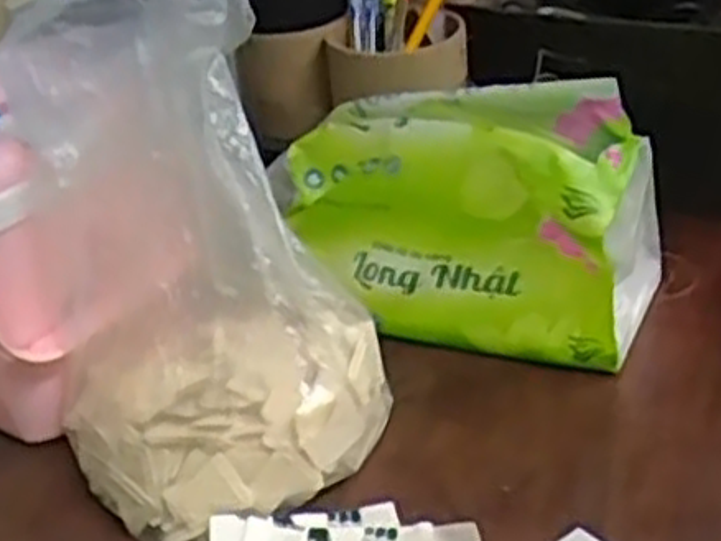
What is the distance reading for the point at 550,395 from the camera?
52.4 centimetres

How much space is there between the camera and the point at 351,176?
552 millimetres

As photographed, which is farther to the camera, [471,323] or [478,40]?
[478,40]

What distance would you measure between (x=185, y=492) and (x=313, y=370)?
7.2 centimetres

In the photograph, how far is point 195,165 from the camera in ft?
1.507

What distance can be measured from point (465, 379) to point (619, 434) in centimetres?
8.3

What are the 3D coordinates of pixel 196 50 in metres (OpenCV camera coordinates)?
(-0.067, -0.090, 0.448)

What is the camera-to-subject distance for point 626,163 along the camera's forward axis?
1.716ft

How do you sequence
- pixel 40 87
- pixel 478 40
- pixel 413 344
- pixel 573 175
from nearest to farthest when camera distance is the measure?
pixel 40 87
pixel 573 175
pixel 413 344
pixel 478 40

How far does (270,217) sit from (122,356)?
4.29 inches

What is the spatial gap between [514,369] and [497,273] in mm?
48

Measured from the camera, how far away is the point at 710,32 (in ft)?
1.885

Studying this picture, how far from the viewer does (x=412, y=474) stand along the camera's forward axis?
485 mm

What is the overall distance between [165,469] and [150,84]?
0.523 feet

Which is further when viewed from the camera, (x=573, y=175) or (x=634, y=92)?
(x=634, y=92)

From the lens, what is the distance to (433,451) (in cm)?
49.6

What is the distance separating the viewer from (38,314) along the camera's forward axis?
48.7 centimetres

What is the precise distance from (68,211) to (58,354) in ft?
0.208

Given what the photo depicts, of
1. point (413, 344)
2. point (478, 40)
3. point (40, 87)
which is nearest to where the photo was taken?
point (40, 87)

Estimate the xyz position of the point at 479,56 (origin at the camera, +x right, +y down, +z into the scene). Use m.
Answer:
(0.071, -0.128, 0.649)

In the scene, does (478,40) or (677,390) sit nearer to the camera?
(677,390)

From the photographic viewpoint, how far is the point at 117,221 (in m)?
0.483

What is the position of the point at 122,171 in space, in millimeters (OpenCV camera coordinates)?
(-102, -42, 471)
